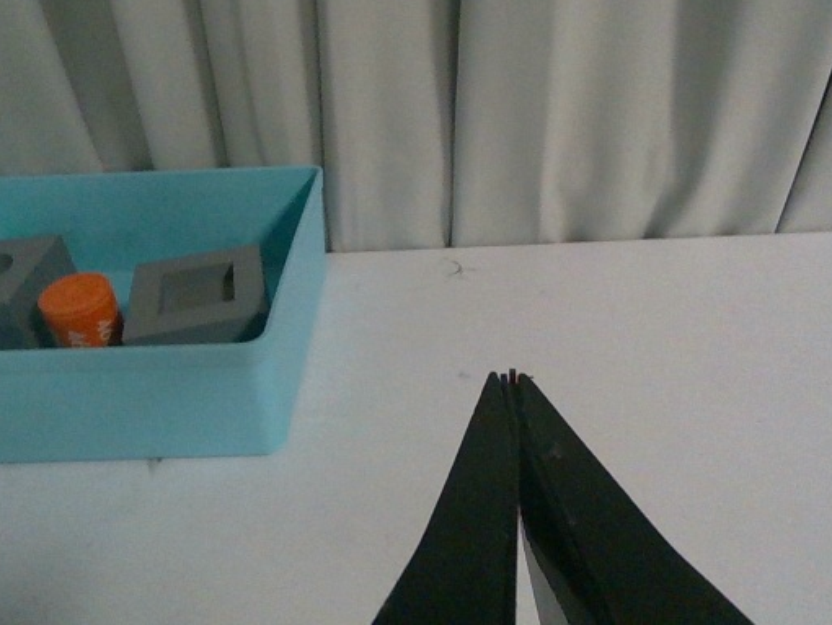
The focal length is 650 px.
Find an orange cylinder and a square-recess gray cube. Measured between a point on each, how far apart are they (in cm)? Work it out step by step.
Orange cylinder: pixel (79, 305), depth ~ 44.2 cm
Square-recess gray cube: pixel (206, 297), depth ~ 45.0 cm
Offset across the image ~ 8.5 cm
Depth offset = 45.0 - 44.2 = 0.8 cm
Distance = sqrt(offset across the image**2 + depth offset**2) = sqrt(8.5**2 + 0.8**2) = 8.5 cm
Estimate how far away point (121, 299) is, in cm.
56.8
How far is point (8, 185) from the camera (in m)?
0.558
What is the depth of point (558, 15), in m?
0.499
